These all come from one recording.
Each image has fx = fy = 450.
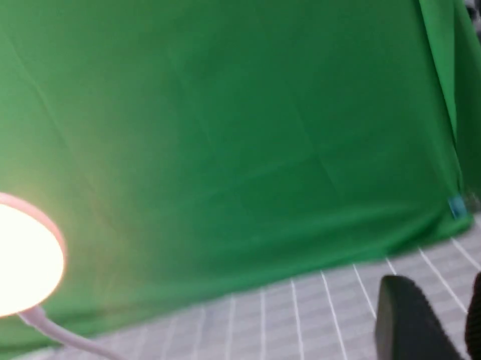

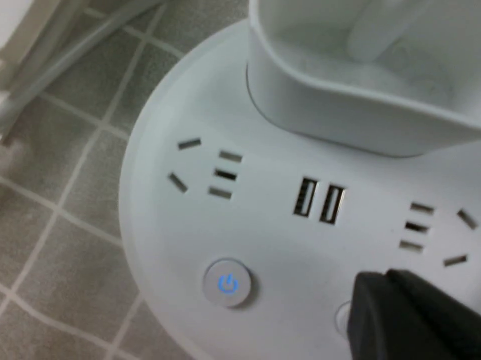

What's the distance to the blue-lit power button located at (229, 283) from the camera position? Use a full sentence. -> The distance from the camera to the blue-lit power button located at (229, 283) is 15.2 cm.
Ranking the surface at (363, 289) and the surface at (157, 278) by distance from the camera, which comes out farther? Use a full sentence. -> Of the surface at (363, 289) and the surface at (157, 278), the camera is farther from the surface at (157, 278).
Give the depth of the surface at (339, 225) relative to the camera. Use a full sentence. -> Judging by eye, the surface at (339, 225) is 15.6 cm from the camera.
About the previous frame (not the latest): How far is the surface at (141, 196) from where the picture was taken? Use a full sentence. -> The surface at (141, 196) is at a depth of 65.5 cm.
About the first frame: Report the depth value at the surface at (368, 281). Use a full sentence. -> The range from the camera to the surface at (368, 281) is 60.8 cm.
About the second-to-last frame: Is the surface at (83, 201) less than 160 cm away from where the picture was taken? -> yes
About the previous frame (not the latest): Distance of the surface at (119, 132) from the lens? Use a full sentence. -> The distance from the camera to the surface at (119, 132) is 62.4 cm.
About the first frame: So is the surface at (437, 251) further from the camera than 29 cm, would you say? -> yes
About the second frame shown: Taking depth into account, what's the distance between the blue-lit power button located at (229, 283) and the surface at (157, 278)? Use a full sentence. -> Measured point to point, the blue-lit power button located at (229, 283) and the surface at (157, 278) are 2.4 cm apart.
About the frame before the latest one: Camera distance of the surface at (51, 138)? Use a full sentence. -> The camera is separated from the surface at (51, 138) by 63.0 cm.
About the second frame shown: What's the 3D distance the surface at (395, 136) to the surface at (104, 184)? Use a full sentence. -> The 3D distance between the surface at (395, 136) and the surface at (104, 184) comes to 11.1 cm.
